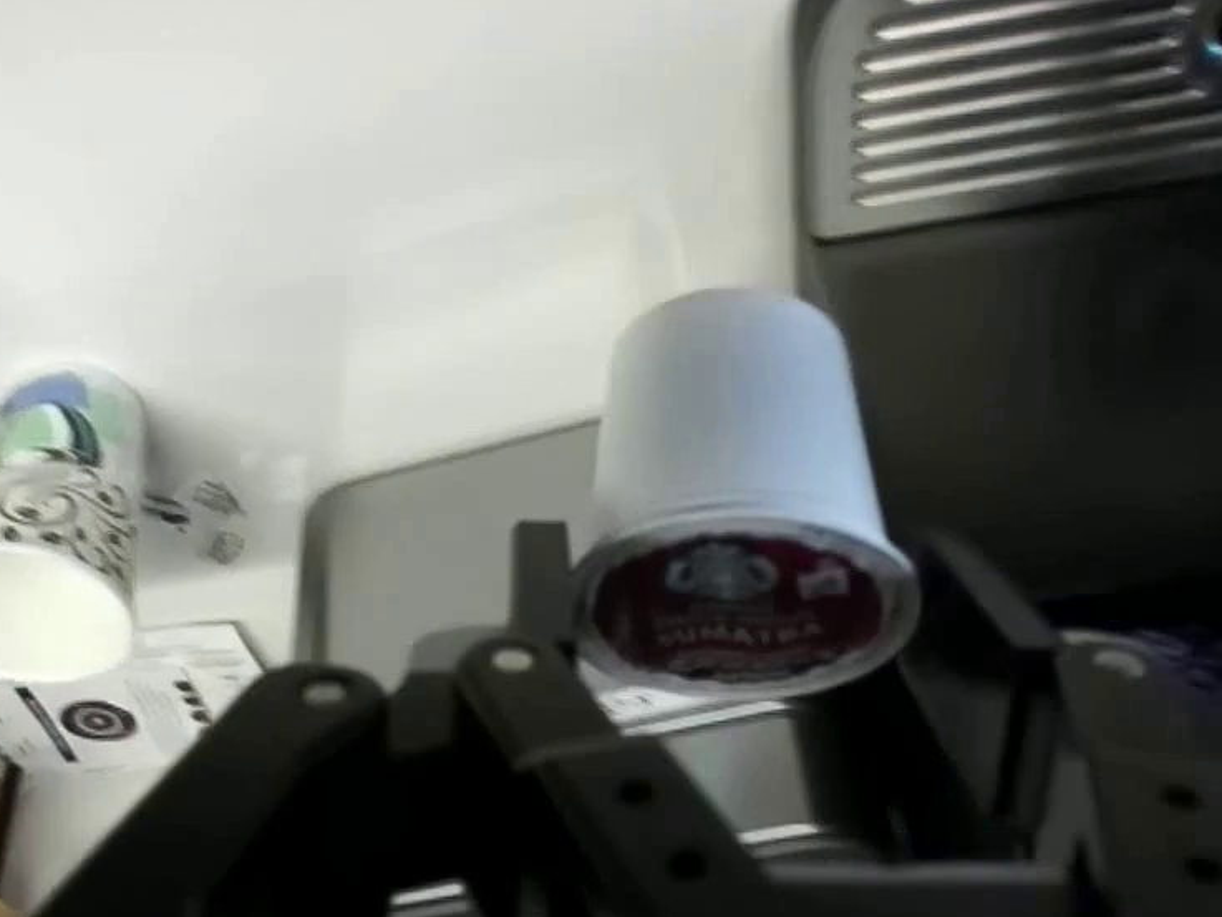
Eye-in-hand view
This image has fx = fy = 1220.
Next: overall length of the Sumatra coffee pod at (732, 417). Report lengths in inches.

2.4 in

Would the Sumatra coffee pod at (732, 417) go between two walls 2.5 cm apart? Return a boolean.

false

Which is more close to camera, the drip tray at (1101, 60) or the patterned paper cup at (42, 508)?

the drip tray

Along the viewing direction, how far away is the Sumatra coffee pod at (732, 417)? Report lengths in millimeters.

167 mm

